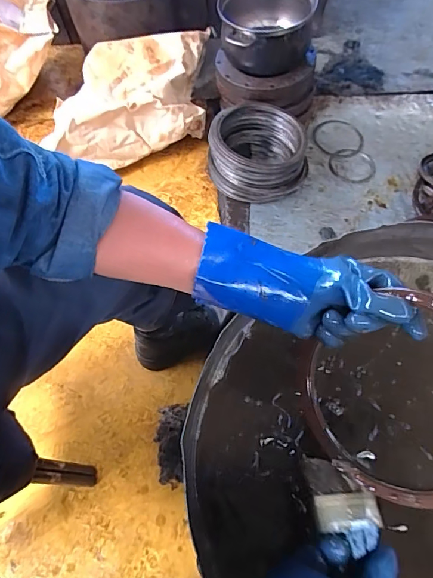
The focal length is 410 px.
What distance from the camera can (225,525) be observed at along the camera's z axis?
0.44 m

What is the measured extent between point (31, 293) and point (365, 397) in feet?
1.31

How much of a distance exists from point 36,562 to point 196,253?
2.134 ft

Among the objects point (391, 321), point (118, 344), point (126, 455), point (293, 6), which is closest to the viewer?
point (391, 321)

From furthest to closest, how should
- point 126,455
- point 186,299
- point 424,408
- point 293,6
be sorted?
1. point 293,6
2. point 126,455
3. point 186,299
4. point 424,408

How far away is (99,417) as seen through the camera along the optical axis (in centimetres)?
79.1

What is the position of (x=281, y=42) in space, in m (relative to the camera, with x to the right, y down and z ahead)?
(0.145, -0.552, 0.911)

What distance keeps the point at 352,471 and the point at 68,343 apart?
0.34m

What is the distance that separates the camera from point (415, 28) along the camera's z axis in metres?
1.39

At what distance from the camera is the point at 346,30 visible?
4.554 ft

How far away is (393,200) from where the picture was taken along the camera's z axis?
99.9 centimetres

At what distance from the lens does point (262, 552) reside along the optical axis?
42.6cm

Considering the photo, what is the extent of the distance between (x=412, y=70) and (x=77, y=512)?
4.838ft

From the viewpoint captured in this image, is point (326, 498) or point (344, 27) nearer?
point (326, 498)

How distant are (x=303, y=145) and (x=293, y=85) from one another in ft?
0.56

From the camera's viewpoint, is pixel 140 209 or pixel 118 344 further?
pixel 118 344

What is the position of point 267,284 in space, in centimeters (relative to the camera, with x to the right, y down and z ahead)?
(4.8, -0.4, 38.1)

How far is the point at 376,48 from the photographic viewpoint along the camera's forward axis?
1.35 m

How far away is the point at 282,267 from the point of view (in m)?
0.38

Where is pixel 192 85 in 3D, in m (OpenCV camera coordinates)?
(-0.070, -0.587, 1.173)

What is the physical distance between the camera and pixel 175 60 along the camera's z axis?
1030mm

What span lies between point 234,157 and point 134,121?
0.946ft
